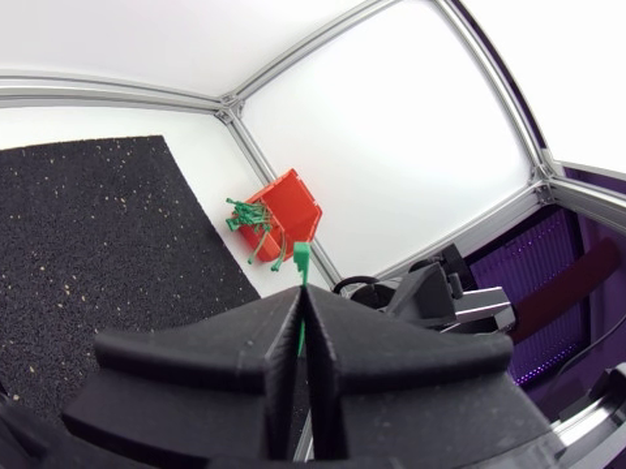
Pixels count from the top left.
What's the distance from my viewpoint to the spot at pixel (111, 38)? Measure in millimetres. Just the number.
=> 305
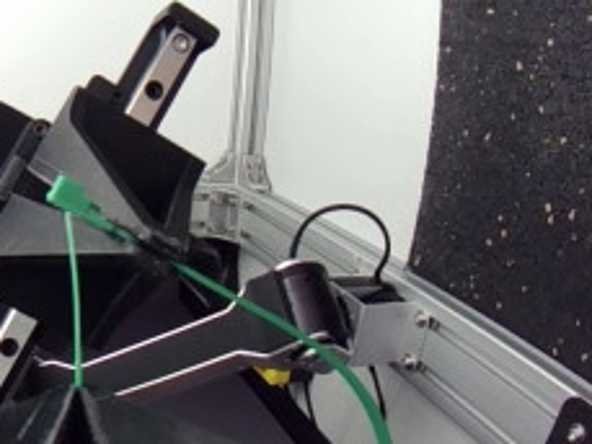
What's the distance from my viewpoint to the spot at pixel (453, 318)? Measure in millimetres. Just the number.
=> 463
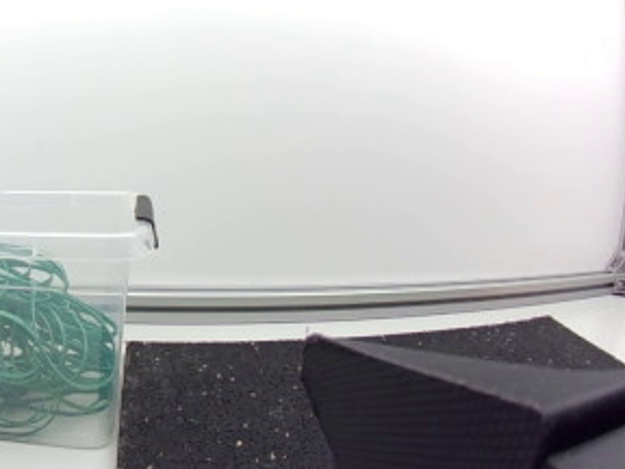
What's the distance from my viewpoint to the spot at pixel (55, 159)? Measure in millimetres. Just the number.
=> 538
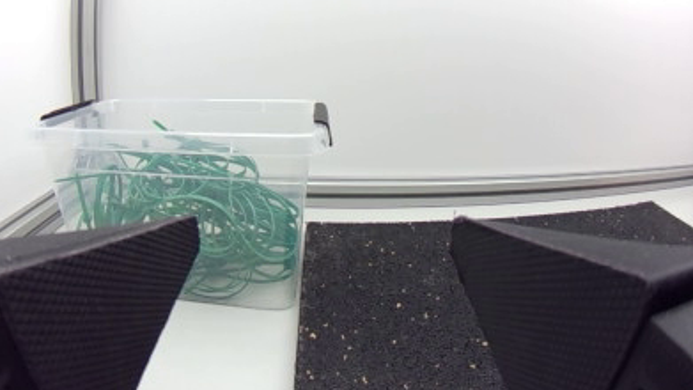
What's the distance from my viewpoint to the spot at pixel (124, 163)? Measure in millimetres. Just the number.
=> 298
